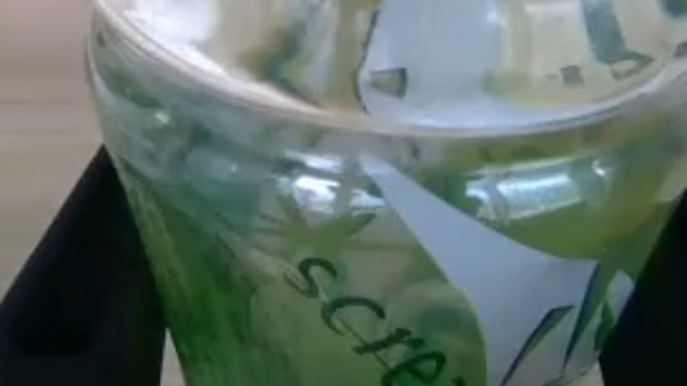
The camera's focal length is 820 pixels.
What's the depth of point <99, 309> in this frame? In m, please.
Maybe 0.089 m.

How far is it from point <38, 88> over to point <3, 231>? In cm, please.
roughly 9.4 cm

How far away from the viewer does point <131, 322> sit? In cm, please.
Point <131, 322> sits about 8.9 cm away.

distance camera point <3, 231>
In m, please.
About 0.294 m.

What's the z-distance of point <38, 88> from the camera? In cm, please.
About 36.4 cm from the camera.

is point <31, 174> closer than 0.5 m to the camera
yes

